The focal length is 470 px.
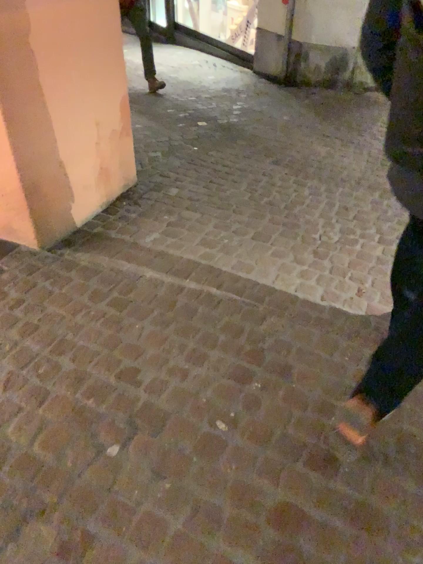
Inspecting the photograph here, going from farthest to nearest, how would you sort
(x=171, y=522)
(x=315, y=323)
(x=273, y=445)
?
(x=315, y=323), (x=273, y=445), (x=171, y=522)

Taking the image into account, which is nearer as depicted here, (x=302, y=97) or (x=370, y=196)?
(x=370, y=196)

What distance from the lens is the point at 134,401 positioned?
5.22 feet

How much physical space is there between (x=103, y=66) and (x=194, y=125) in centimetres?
171

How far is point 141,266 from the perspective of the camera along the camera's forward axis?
225 cm

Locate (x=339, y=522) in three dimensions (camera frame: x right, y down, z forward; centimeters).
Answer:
(36, 68, 129)

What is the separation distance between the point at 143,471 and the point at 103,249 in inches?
49.4

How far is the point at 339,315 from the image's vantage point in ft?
6.70

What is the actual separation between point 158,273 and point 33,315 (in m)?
0.60

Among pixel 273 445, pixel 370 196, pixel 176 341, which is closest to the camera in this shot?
pixel 273 445

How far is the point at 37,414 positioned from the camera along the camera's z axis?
1.52 m

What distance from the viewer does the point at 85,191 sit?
8.24ft

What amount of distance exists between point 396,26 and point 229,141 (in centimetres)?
284

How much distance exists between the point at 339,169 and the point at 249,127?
104cm

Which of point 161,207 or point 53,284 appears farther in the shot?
point 161,207

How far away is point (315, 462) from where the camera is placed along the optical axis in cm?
141

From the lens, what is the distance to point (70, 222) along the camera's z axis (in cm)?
244

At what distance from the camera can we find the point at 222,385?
167 centimetres

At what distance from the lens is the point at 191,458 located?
1425mm

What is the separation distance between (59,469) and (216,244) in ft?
4.55

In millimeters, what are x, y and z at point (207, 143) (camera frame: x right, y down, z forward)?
(-28, -1054, 3691)

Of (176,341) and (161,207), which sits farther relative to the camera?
(161,207)

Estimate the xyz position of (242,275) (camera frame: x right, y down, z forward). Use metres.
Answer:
(0.15, 0.00, 2.23)
